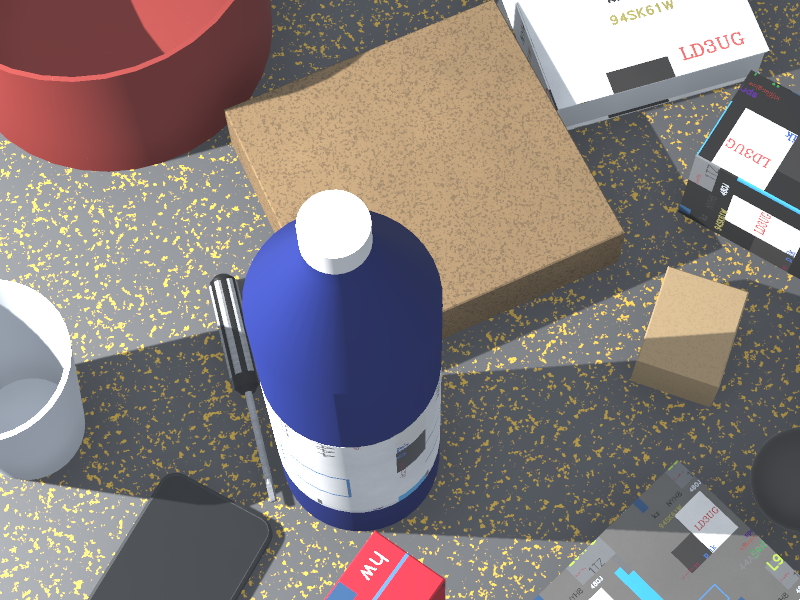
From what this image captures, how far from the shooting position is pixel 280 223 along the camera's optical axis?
38.72 inches

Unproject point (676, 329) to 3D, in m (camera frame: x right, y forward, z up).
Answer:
(0.153, 0.965, -0.016)

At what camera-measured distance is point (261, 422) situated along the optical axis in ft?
3.231

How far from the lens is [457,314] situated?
3.202 feet

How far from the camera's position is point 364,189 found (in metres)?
0.991

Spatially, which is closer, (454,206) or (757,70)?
(454,206)

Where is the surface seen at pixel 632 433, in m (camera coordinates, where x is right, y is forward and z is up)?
(0.131, 0.979, -0.075)

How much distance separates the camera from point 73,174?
1045 mm

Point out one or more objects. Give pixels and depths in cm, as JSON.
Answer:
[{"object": "screwdriver", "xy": [239, 356], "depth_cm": 98.3}]

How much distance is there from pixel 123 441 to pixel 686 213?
1.157ft

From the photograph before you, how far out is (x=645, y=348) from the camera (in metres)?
0.961

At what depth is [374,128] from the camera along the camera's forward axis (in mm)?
1005

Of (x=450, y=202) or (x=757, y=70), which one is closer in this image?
(x=450, y=202)

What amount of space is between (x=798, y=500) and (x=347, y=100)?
0.341m

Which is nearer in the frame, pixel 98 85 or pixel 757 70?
pixel 98 85

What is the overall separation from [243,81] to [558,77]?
0.614ft

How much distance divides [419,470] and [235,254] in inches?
7.81

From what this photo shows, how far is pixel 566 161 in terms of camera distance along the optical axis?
0.996m
